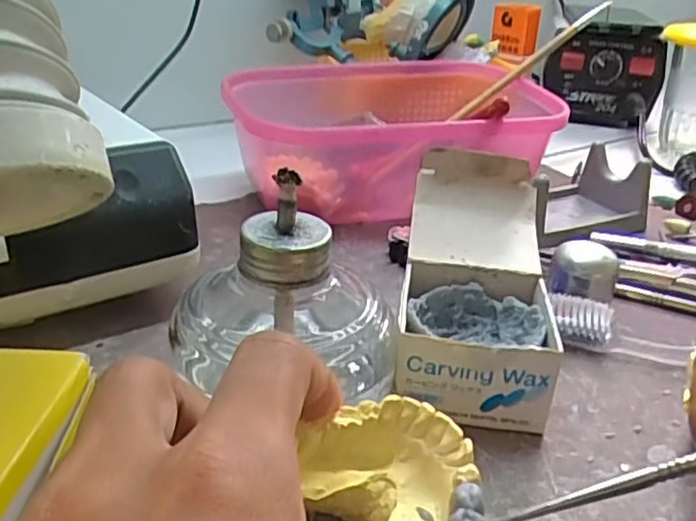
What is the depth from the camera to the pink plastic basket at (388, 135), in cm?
40.9
